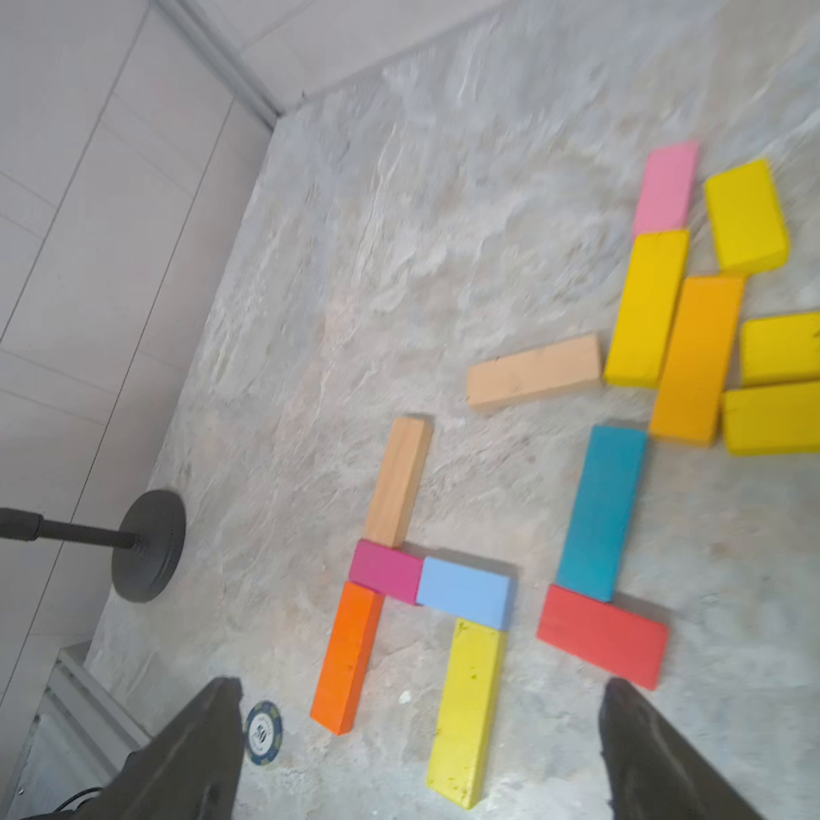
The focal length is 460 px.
What's the distance between the red block at pixel column 620, row 641 and the light blue block at pixel column 615, row 456?
Answer: 9.1 centimetres
Find the distance between the light blue block at pixel column 615, row 456 and the camera.
Answer: 26.0 centimetres
What length does the orange block at pixel column 688, row 405 have?
Answer: 9.0 centimetres
the depth at the orange block at pixel column 688, row 405?
Answer: 24.7 centimetres
